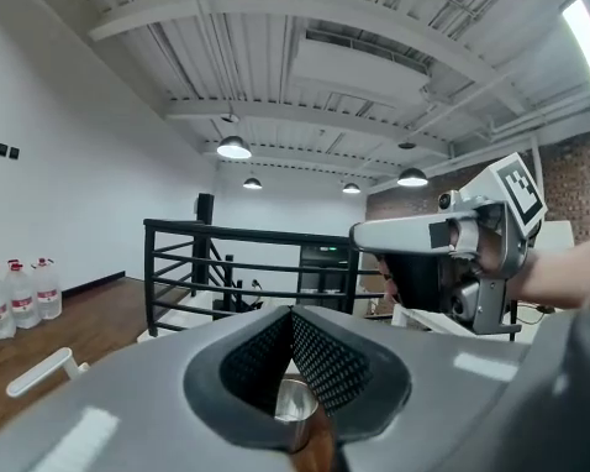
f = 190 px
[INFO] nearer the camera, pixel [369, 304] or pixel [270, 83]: Pixel [270, 83].
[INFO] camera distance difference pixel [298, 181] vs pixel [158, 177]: 3.48 m.
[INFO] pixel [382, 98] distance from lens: 1.84 m.
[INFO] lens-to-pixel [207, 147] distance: 4.21 m.
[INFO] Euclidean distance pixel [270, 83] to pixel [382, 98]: 1.53 m.
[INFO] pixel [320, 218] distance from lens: 6.38 m.
